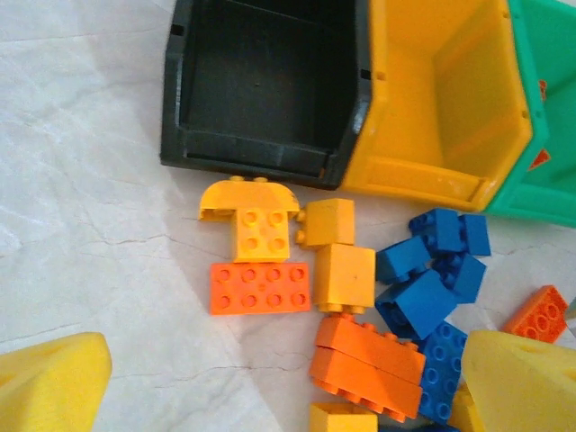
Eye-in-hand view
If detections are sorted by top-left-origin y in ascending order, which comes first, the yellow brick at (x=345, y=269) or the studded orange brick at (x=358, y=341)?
the yellow brick
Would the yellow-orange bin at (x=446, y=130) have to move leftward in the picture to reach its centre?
yes
